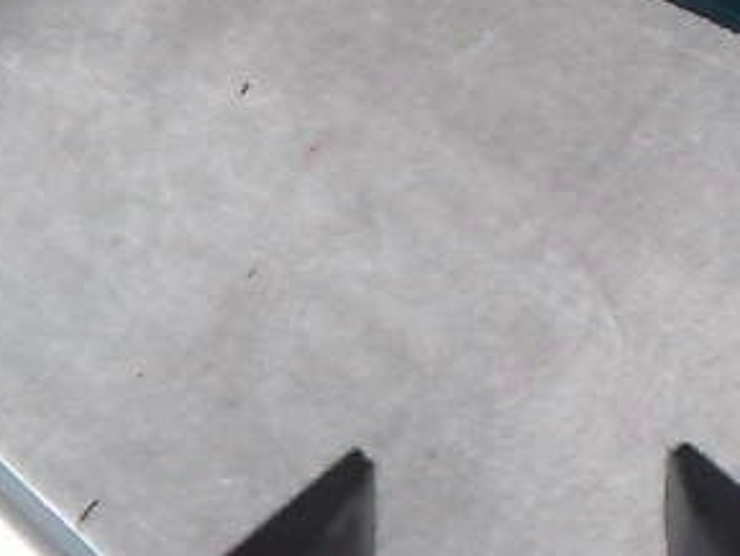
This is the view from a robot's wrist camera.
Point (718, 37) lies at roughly 36.9 centimetres from the camera.
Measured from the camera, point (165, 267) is 42.2 centimetres away.
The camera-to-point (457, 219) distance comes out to 38.1 centimetres.
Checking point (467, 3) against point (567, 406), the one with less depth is point (567, 406).
